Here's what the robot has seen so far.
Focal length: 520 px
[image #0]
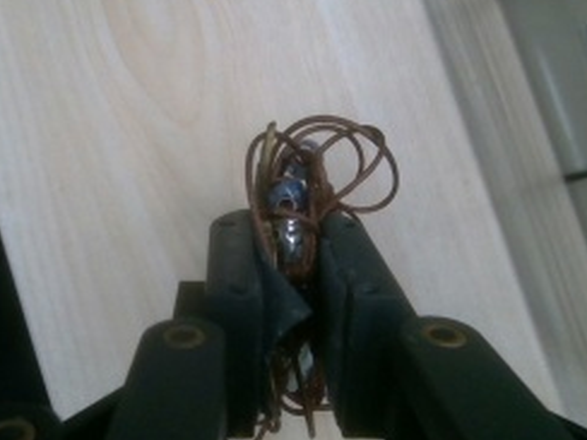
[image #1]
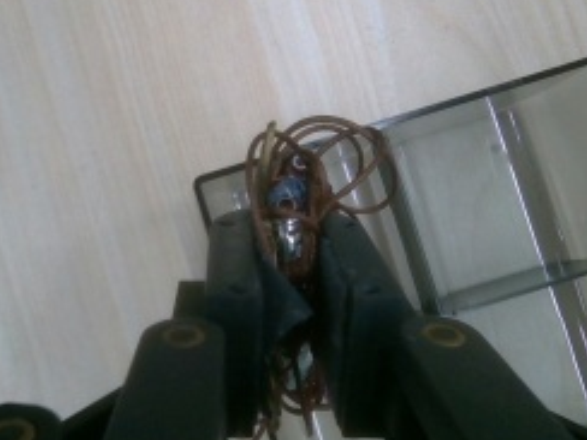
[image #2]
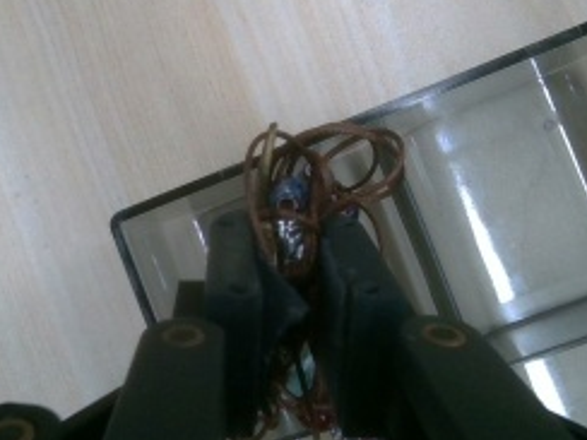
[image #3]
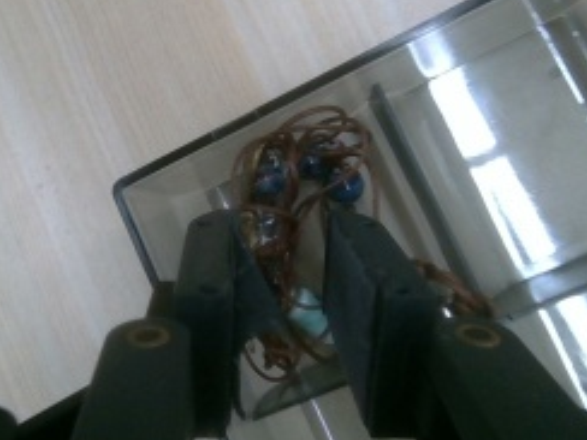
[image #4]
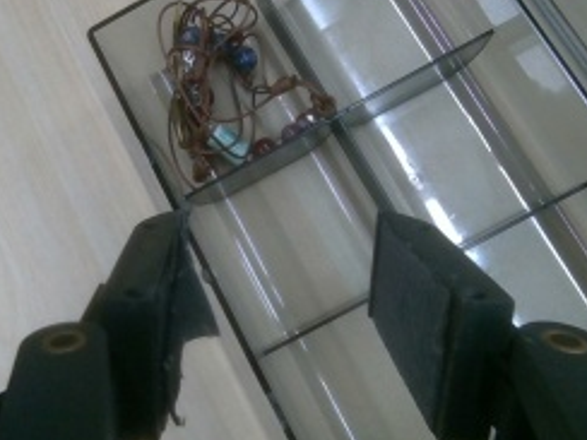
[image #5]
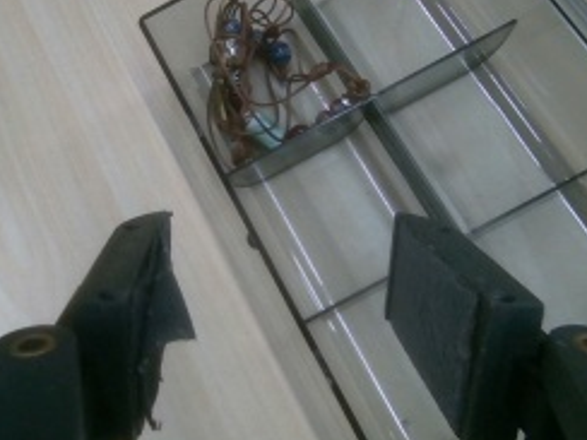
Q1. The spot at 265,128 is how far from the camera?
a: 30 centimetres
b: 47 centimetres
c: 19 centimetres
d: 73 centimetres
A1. c: 19 centimetres

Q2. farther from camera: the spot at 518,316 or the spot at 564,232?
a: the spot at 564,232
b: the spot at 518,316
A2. a: the spot at 564,232

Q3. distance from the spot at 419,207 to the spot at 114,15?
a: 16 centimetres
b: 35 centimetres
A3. a: 16 centimetres

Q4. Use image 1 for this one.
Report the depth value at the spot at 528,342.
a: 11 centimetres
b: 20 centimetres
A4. b: 20 centimetres

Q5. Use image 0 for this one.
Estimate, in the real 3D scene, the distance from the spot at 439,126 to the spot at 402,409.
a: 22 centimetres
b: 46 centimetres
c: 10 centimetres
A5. c: 10 centimetres

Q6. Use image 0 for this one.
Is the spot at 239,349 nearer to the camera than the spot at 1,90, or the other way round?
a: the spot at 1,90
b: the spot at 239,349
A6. b: the spot at 239,349

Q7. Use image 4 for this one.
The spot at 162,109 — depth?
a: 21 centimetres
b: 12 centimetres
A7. a: 21 centimetres

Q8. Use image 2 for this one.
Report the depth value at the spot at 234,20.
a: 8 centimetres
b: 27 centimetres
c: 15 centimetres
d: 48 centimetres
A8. c: 15 centimetres

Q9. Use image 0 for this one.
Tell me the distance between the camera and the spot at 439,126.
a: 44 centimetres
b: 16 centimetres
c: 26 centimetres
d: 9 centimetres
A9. b: 16 centimetres

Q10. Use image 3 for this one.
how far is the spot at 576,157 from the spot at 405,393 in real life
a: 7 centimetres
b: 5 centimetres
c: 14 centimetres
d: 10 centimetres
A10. d: 10 centimetres

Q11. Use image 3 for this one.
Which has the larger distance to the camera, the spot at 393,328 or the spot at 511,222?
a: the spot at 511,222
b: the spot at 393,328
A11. a: the spot at 511,222

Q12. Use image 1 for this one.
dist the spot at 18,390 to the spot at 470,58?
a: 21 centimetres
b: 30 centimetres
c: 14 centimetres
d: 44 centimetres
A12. a: 21 centimetres

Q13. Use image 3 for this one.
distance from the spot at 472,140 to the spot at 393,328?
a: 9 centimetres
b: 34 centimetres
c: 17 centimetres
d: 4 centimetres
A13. a: 9 centimetres

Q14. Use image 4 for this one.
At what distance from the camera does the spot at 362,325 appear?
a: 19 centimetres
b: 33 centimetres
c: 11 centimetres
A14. a: 19 centimetres

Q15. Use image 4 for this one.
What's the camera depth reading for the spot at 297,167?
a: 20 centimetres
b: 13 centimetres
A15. a: 20 centimetres

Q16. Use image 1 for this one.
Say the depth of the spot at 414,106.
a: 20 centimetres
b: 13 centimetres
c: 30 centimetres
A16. a: 20 centimetres

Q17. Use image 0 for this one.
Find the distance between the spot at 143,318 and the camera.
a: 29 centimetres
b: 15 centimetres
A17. b: 15 centimetres

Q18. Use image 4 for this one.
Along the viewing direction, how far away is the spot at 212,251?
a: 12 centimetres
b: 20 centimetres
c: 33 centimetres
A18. b: 20 centimetres

